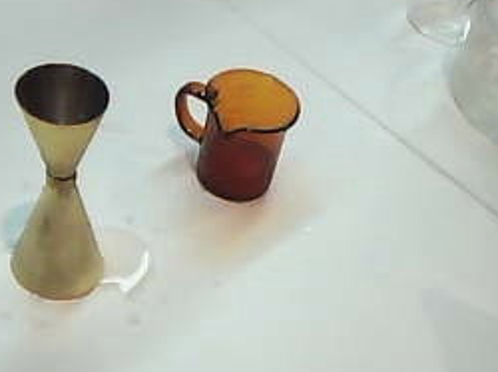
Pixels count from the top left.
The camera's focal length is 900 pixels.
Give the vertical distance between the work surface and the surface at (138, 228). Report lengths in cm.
Approx. 0.0 centimeters
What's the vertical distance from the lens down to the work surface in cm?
Approx. 40.5 centimeters
